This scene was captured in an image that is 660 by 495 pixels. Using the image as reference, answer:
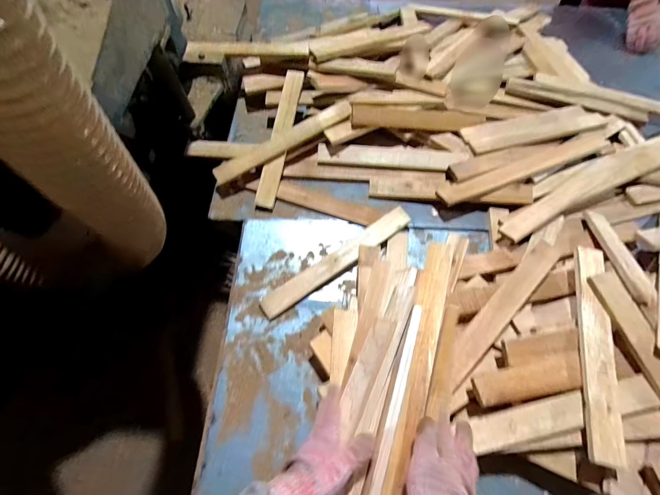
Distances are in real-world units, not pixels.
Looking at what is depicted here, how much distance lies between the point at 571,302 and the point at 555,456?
289 mm

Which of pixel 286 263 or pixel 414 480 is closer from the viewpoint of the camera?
pixel 414 480

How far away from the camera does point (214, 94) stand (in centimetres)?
87.9

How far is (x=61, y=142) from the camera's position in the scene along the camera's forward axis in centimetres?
34.6

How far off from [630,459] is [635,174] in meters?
0.695

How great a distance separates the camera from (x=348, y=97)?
2.856ft

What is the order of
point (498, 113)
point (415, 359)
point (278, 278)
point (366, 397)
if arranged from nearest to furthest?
point (366, 397) < point (415, 359) < point (278, 278) < point (498, 113)

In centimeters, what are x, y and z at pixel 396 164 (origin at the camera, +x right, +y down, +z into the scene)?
(17.9, -22.2, 84.9)

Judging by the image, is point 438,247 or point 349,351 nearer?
point 349,351

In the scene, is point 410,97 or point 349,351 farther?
point 410,97

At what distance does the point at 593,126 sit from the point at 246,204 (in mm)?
996

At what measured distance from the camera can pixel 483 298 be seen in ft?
2.142

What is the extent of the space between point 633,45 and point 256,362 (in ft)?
5.281

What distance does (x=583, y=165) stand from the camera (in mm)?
878

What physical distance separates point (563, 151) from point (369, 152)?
53.9 cm

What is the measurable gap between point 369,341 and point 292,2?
125.2 cm

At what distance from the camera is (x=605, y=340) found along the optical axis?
574mm

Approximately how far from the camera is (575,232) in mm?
782

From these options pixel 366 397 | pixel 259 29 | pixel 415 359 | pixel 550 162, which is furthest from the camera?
pixel 259 29

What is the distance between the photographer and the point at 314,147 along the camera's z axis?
33.80 inches

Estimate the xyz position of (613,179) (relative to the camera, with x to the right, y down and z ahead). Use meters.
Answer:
(0.746, -0.178, 0.835)

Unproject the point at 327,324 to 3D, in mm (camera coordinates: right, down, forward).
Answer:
(-6, 169, 699)

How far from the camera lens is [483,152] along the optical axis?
2.856 feet
